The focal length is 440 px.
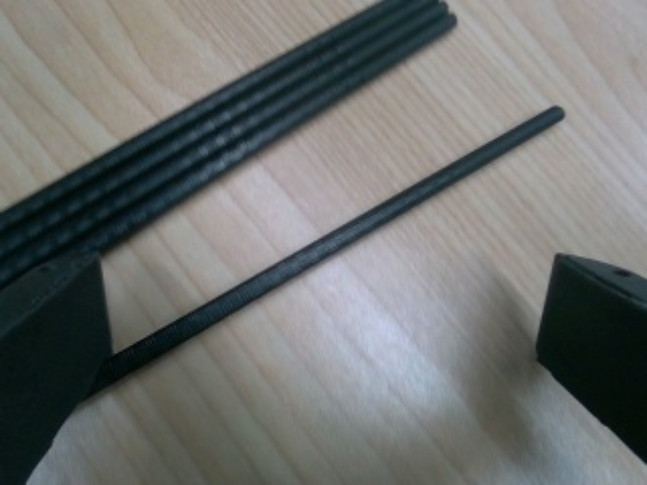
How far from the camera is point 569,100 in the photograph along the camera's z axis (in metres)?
0.126

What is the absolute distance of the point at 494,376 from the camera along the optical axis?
9.9 cm

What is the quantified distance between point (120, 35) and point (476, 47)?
10.0 centimetres

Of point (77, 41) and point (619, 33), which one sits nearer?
point (77, 41)

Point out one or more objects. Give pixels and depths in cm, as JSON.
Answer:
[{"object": "single black rod", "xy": [330, 247], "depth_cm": 10.3}]

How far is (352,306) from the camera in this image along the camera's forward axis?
0.100 metres

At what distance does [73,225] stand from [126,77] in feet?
0.144

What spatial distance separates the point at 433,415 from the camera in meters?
0.095

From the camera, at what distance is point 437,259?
0.349 feet

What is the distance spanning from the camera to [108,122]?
107 millimetres

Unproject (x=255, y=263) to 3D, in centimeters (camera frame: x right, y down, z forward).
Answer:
(-1.6, 0.5, 10.1)

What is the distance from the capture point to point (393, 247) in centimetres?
10.6

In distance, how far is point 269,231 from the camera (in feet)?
0.339

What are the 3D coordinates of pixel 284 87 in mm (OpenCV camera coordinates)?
(-10, -40, 113)

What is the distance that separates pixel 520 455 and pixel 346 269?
52mm

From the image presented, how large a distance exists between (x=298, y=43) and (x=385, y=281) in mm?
70

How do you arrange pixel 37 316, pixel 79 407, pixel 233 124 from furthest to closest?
pixel 233 124 > pixel 79 407 > pixel 37 316

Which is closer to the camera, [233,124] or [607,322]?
[607,322]
